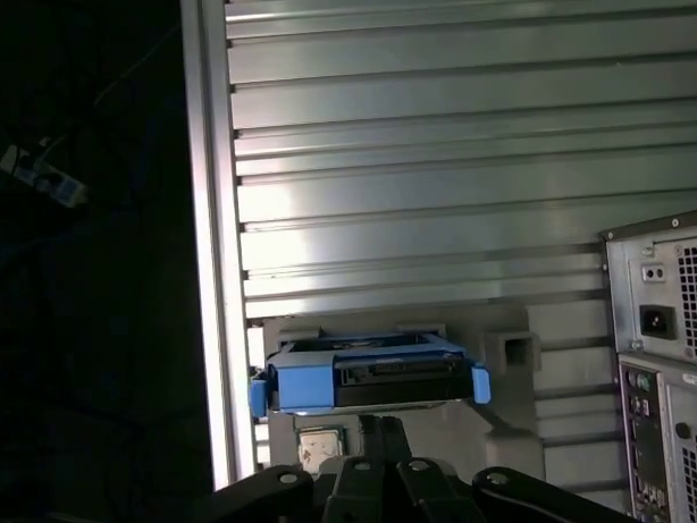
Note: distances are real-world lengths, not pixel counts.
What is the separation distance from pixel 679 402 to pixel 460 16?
1.130 ft

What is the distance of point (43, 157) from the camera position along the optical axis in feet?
3.919

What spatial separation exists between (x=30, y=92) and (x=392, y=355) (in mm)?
1413

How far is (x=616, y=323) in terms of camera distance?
0.364m

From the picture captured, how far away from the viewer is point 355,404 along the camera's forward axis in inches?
8.47

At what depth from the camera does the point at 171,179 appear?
1.210m

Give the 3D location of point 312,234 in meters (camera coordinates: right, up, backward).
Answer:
(-0.030, 0.023, -0.375)

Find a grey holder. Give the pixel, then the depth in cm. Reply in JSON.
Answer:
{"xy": [523, 399], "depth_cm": 36.5}

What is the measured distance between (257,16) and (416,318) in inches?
11.45

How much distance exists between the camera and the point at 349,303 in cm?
37.2

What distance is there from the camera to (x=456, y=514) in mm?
85

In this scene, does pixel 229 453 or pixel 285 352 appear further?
pixel 229 453

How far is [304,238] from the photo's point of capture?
1.231ft

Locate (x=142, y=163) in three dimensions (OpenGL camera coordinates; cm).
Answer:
(-55.8, 26.4, -121.1)

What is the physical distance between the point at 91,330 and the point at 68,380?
5.65 inches

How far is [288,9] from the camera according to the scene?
387mm

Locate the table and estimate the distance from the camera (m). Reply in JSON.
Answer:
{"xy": [438, 161], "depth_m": 0.381}

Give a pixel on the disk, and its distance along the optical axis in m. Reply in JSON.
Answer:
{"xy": [370, 382], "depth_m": 0.217}

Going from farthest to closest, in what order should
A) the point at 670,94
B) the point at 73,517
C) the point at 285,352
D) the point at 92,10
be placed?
the point at 92,10
the point at 73,517
the point at 670,94
the point at 285,352

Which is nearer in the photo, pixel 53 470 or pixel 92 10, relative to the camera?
pixel 53 470
